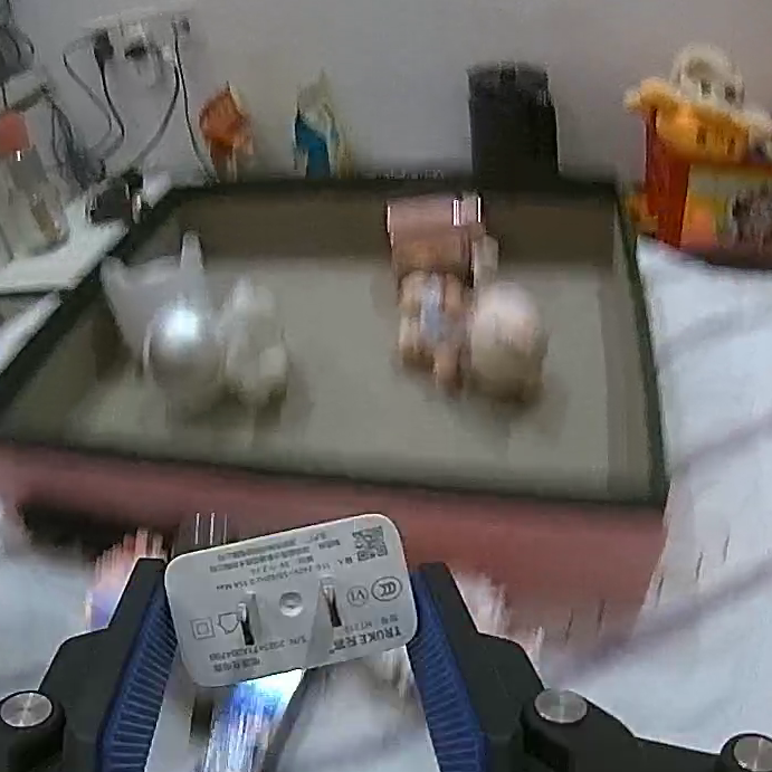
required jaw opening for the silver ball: 0.038 m
